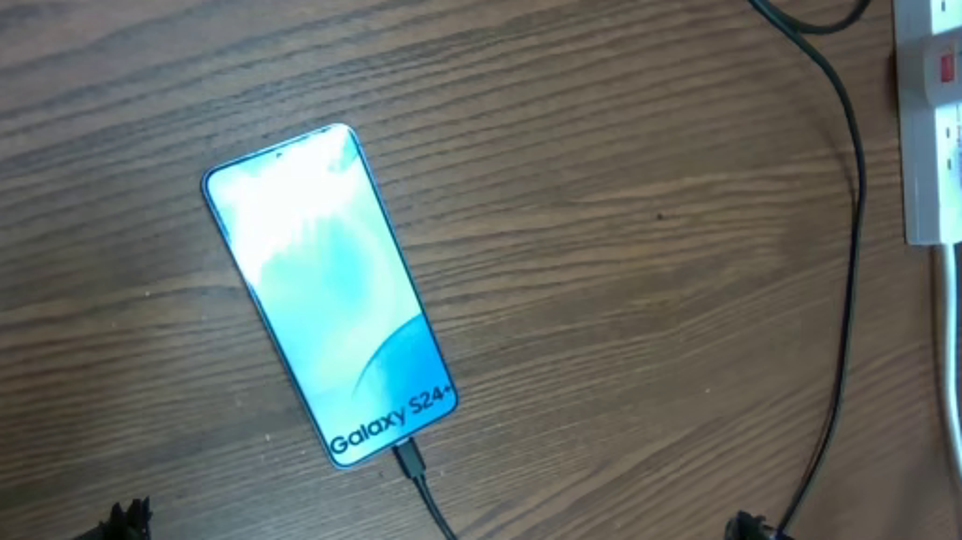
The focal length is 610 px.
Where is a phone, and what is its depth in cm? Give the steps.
Position in the image: (294, 197)
Opposite edges: (273, 147), (391, 443)
Size in the image = √((391 − 273)² + (443 − 147)²) = 319 px
Real size ≈ 15.7 cm
Distance = focal length × real size / size in the image = 610 × 15.7 / 319 = 30.0 cm
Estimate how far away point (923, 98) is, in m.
0.433
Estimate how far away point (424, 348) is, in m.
0.317
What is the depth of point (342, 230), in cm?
29.5
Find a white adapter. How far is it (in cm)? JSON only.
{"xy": [961, 66], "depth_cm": 39.9}
